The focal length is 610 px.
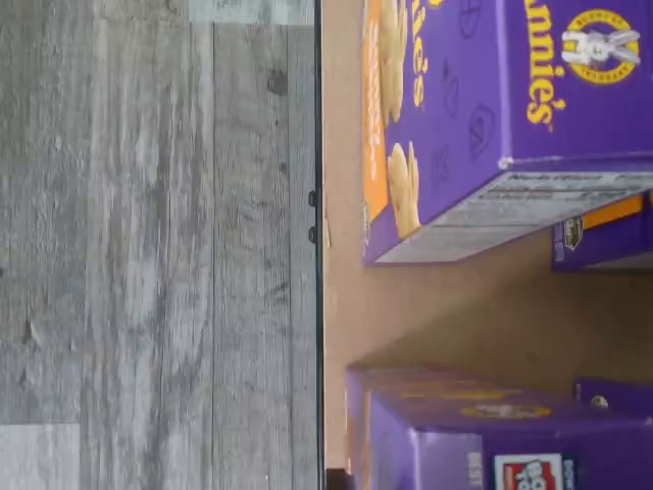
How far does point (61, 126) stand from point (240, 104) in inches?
4.29

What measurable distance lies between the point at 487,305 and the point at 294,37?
21.4 cm

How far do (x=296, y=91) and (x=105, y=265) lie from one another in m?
0.16

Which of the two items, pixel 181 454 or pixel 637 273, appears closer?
pixel 637 273

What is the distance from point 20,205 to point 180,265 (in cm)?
10.0

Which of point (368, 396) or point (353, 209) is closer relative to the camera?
point (368, 396)

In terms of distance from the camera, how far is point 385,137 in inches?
9.37

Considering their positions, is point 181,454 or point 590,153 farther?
point 181,454

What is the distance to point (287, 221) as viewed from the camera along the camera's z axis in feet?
1.27

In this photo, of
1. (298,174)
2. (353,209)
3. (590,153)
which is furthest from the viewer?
(298,174)

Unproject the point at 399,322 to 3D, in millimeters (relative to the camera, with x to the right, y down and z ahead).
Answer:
(33, 34, 316)

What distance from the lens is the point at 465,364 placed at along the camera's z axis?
316mm

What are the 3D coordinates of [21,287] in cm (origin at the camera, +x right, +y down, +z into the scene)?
(-18.5, 1.8, 36.5)

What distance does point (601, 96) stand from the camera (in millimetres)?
123

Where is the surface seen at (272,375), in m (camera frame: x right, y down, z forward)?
(-0.038, 0.073, 0.375)

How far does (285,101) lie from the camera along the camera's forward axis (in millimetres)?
396

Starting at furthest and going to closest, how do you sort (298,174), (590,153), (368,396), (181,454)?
1. (298,174)
2. (181,454)
3. (368,396)
4. (590,153)

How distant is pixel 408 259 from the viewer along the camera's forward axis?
11.39 inches

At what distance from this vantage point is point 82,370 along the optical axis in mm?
363

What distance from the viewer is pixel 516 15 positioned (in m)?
0.12

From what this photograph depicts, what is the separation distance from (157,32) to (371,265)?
212 millimetres

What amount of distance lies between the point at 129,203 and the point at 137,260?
36mm

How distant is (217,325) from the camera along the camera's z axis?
375 millimetres
